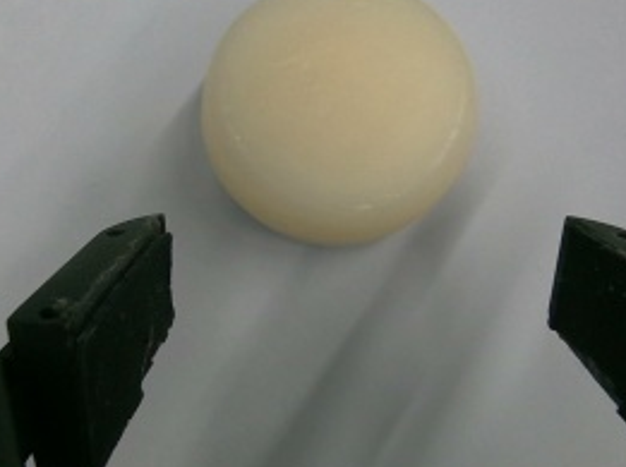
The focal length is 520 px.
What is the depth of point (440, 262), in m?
0.15
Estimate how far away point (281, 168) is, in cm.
12.1
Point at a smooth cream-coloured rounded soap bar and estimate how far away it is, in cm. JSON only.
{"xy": [339, 116], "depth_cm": 12.1}
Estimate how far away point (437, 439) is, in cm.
13.9
